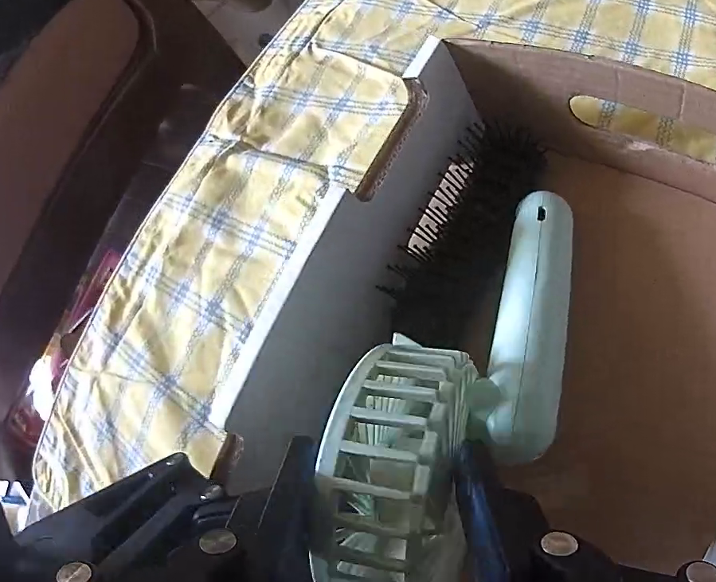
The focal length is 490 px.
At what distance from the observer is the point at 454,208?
0.673ft

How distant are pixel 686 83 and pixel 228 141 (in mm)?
250

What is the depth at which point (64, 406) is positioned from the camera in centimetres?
27.9

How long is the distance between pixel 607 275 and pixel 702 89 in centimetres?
8.3

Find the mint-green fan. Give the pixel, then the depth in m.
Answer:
(397,494), 0.098 m

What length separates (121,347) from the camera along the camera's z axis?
0.886ft

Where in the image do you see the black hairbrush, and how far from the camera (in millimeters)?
[459,240], 200 millimeters

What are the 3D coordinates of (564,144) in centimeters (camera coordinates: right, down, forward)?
(9.0, -6.6, 19.6)

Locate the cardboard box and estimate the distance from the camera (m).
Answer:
(674, 289), 0.163 m

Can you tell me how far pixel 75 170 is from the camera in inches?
25.40

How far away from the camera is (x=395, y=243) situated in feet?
0.635

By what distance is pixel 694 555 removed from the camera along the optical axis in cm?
12.6

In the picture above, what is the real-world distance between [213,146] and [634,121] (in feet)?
0.793

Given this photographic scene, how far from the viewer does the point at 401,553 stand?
9.7cm

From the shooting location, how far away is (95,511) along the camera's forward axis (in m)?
0.131

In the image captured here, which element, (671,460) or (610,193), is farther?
(610,193)

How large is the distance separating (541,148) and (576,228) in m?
0.042

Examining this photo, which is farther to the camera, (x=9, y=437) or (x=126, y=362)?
(x=9, y=437)

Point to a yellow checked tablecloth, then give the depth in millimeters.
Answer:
(556,1), 243 millimeters

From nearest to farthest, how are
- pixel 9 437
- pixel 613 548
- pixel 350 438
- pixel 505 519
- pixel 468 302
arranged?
pixel 505 519, pixel 350 438, pixel 613 548, pixel 468 302, pixel 9 437

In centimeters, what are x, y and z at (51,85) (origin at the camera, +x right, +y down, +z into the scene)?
(-45.4, -30.9, 57.5)
